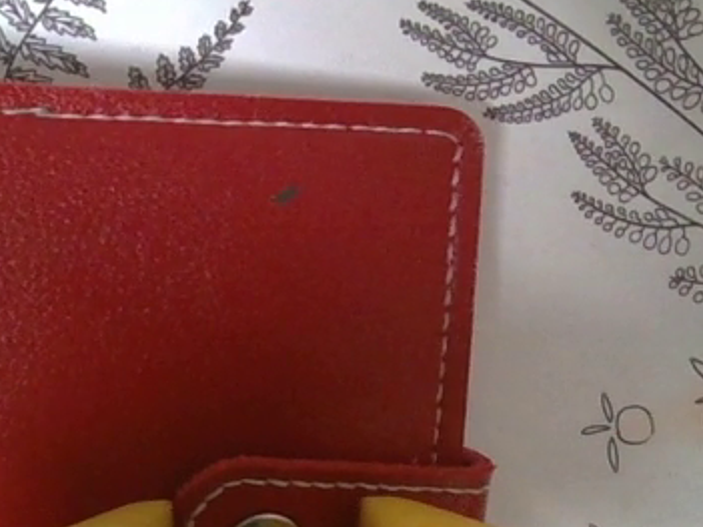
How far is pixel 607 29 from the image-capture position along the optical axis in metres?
0.105

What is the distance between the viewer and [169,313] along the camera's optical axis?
89 millimetres

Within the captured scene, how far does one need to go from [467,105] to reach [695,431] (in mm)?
57

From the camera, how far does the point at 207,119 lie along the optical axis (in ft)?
0.287

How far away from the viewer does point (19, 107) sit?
8.3cm

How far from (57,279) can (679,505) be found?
91mm

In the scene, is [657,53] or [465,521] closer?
[465,521]

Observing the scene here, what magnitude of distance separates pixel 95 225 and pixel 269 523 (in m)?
0.039

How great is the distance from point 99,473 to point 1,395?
15 mm

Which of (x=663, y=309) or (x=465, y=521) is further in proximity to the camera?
(x=663, y=309)

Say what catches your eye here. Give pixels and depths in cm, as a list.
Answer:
- card holder (117, 339): 8.8 cm

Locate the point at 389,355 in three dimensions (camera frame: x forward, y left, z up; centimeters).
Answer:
(9.5, -0.4, -1.1)

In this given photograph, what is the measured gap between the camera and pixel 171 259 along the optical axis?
8.8 cm

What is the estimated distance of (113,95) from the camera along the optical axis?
85mm

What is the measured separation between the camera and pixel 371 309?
9.4cm

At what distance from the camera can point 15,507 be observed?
0.087 metres

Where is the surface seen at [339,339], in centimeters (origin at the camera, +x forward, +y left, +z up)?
(9.4, 0.2, -0.9)
